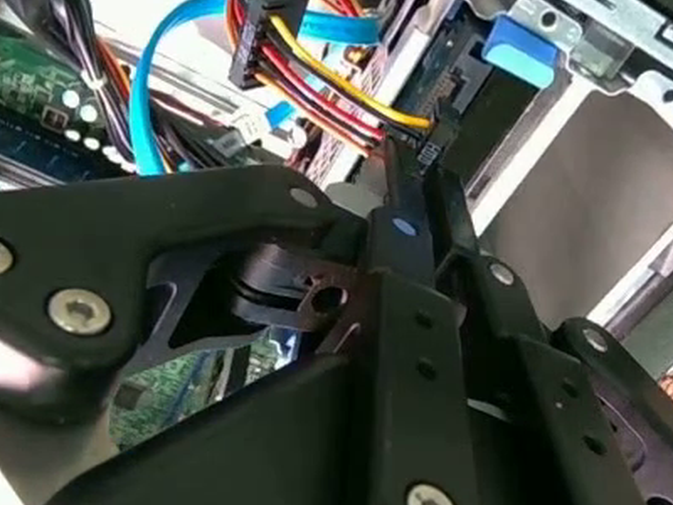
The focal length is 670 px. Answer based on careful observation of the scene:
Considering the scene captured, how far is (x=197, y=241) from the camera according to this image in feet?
0.30

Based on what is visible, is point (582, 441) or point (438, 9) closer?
point (582, 441)

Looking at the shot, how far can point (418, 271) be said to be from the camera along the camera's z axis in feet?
0.36

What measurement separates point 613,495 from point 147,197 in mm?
71

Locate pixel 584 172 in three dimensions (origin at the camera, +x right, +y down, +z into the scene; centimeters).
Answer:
(9.8, -3.2, 25.9)

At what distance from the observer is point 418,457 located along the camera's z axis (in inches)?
2.74

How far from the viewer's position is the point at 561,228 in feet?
0.85

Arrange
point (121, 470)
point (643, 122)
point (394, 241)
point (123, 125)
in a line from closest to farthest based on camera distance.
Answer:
point (121, 470), point (394, 241), point (643, 122), point (123, 125)

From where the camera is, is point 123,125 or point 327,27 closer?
point 327,27

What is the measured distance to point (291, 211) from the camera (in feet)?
0.35

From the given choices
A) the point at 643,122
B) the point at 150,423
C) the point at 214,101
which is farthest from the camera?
the point at 150,423

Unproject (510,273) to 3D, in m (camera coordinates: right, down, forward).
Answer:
(0.033, 0.004, 0.126)

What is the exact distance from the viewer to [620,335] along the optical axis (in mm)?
177

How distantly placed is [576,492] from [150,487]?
46mm

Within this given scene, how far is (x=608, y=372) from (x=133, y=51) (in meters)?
0.28

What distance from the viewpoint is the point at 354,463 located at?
0.07 m

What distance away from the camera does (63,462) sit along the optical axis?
0.07 m

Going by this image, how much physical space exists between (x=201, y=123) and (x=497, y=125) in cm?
19.4

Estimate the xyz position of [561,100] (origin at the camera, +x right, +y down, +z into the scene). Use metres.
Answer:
(0.056, -0.038, 0.161)

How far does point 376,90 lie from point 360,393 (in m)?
0.12

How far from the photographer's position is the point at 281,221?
0.10 meters

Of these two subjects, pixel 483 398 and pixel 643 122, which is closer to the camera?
pixel 483 398
